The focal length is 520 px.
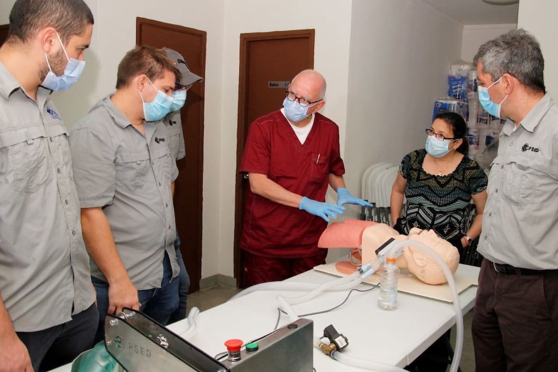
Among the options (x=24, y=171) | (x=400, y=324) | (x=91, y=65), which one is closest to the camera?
(x=24, y=171)

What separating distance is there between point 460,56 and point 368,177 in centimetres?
260

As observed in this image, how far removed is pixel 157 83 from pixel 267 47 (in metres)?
2.18

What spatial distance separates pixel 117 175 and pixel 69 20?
1.99ft

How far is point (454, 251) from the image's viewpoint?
6.57 feet

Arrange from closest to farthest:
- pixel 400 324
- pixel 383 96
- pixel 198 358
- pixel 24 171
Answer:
pixel 198 358
pixel 24 171
pixel 400 324
pixel 383 96

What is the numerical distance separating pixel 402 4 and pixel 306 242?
8.38 ft

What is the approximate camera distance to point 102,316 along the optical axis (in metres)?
1.95

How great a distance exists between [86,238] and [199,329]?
1.64 ft

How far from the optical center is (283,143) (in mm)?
2684

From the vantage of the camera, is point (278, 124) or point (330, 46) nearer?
point (278, 124)

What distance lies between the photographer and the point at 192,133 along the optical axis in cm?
398

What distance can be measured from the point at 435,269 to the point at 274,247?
949mm

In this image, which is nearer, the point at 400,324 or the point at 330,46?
the point at 400,324

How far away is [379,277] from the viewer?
2.10 metres

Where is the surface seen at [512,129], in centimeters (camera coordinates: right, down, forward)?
(86, -21, 189)

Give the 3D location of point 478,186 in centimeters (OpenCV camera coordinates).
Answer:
(100, 0, 259)

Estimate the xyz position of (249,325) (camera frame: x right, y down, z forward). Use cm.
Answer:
(-9, 44, 162)

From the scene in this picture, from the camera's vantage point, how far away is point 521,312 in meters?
1.78

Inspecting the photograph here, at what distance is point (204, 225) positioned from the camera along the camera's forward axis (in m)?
4.18

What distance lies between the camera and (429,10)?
15.7ft

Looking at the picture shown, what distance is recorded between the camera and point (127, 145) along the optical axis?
186 centimetres

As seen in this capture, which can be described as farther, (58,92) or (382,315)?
(58,92)
